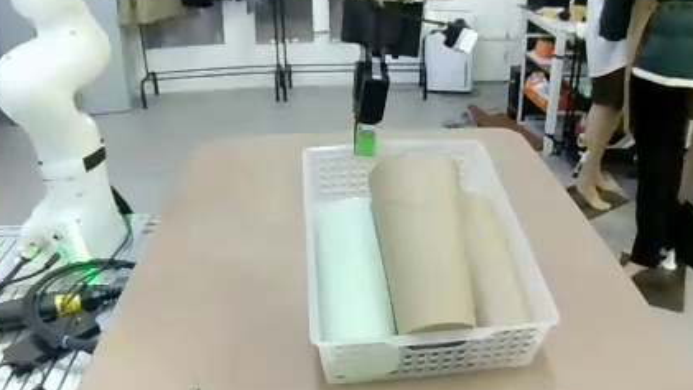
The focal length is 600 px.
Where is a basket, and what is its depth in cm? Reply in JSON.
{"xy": [333, 171], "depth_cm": 67.1}
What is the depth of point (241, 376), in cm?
53.2
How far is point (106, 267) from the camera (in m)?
0.900
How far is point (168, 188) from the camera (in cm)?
271.6
